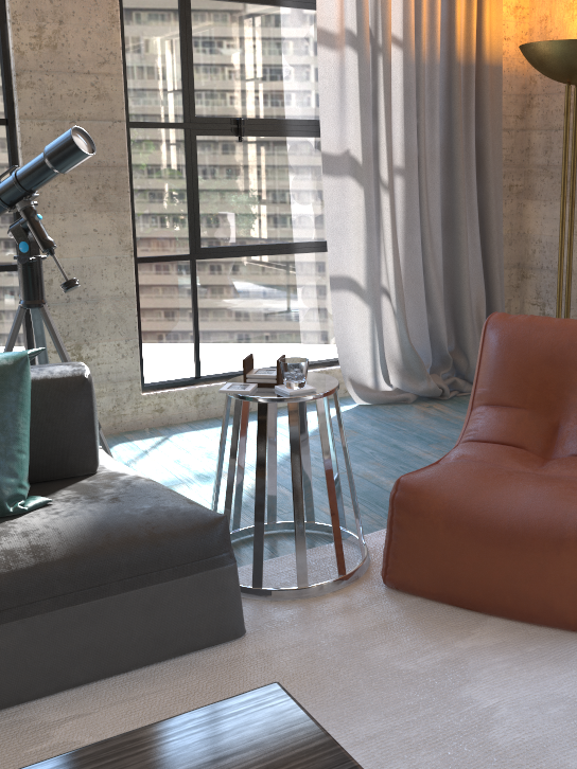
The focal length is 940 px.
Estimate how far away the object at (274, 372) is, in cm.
290.2
